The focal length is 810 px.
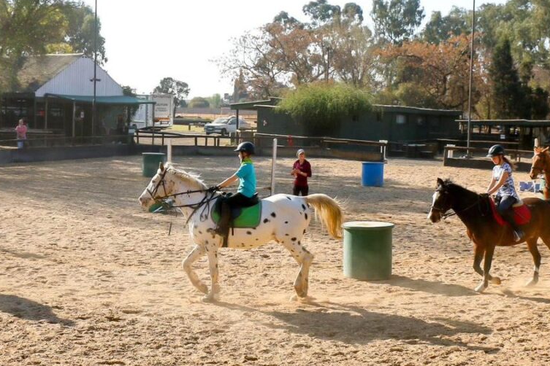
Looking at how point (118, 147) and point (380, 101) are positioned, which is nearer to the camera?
point (118, 147)

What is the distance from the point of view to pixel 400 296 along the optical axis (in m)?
10.6

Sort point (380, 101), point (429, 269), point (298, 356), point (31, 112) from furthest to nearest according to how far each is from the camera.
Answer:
point (380, 101)
point (31, 112)
point (429, 269)
point (298, 356)

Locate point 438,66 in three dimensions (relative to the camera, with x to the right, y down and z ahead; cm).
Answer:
(1423, -1017, 7136)

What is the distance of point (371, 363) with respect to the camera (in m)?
7.53

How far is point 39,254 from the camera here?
42.5 ft

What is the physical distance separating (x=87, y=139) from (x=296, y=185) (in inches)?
1071

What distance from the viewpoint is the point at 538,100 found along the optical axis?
5963 cm

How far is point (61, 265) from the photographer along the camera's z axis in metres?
12.0

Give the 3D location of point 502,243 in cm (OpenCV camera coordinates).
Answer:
(306, 81, 1115)

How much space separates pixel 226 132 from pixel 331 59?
14317 mm

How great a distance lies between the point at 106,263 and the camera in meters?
12.4

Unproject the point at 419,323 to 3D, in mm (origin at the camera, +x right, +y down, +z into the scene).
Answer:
(1593, 1553, 9082)

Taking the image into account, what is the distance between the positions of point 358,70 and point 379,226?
2540 inches

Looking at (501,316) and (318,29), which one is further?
(318,29)

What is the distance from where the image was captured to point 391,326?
352 inches

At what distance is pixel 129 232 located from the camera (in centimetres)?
1544

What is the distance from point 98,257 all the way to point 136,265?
2.88ft

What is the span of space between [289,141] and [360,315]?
33.1 metres

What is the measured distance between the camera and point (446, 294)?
1077 centimetres

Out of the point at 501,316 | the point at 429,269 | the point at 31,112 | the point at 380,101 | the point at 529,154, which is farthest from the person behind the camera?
the point at 380,101

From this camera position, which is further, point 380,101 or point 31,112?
point 380,101

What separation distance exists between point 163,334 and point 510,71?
54.1 meters
